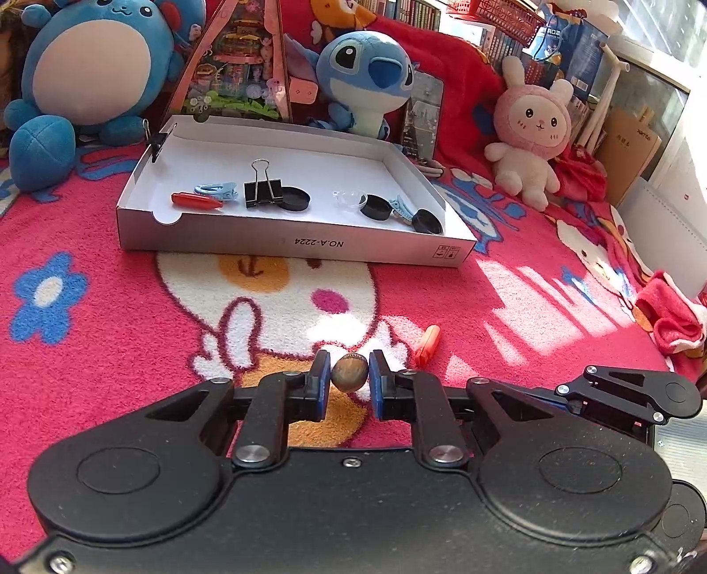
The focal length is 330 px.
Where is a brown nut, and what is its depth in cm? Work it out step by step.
Location: (350, 372)
Edges: (336, 387), (365, 358)
Size in pixels = sqrt((365 - 336)**2 + (387 - 358)**2) = 41 px
Physical size ~ 1.8 cm
Depth = focal length * physical size / size in pixels = 330 * 1.8 / 41 = 14.5 cm
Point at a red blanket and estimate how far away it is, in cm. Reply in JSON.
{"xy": [111, 336], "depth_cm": 15.0}
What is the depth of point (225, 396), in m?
0.086
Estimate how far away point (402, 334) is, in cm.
22.9
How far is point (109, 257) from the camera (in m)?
0.188
